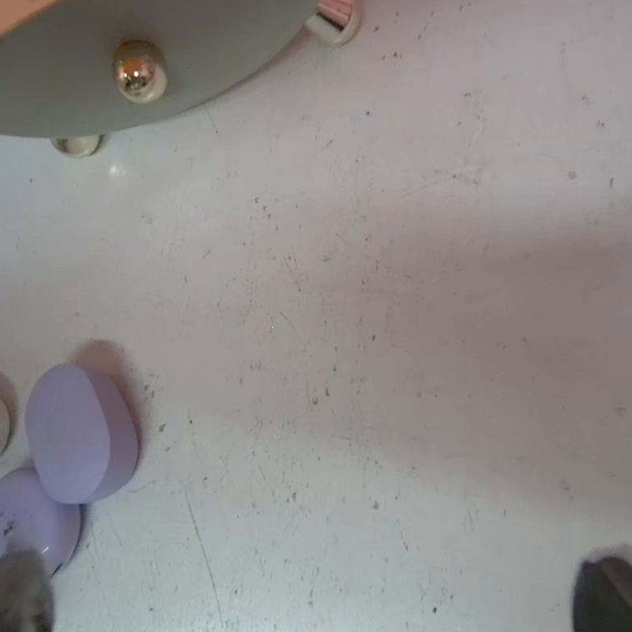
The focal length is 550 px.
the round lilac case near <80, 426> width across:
4.6 cm
